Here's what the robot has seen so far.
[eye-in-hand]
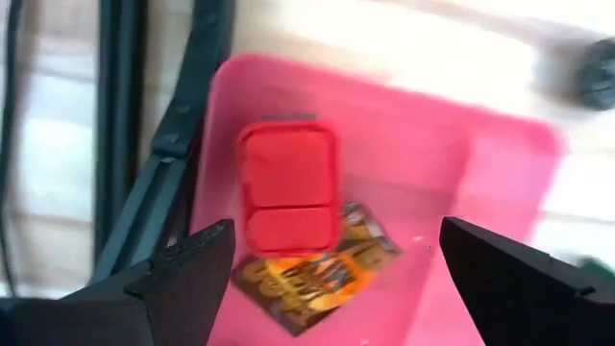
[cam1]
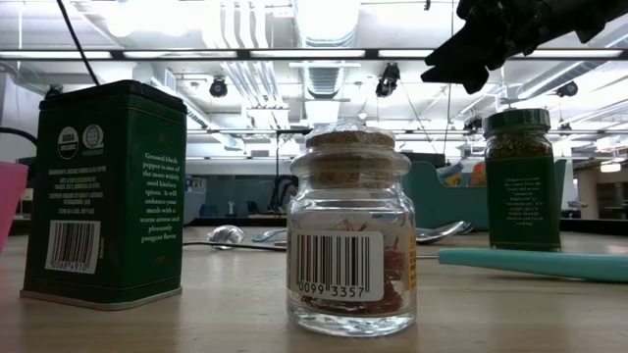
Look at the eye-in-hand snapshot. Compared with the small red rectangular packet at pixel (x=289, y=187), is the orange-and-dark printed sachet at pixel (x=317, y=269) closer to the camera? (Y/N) N.
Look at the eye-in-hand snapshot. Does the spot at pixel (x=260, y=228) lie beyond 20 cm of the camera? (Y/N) N.
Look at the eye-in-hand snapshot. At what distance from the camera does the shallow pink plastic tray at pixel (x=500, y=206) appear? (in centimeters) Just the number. 24.2
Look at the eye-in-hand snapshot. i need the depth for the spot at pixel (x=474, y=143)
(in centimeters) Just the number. 22.8
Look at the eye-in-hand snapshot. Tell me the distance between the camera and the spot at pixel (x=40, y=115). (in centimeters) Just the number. 21.6
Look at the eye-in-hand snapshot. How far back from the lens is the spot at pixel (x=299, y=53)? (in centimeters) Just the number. 21.0
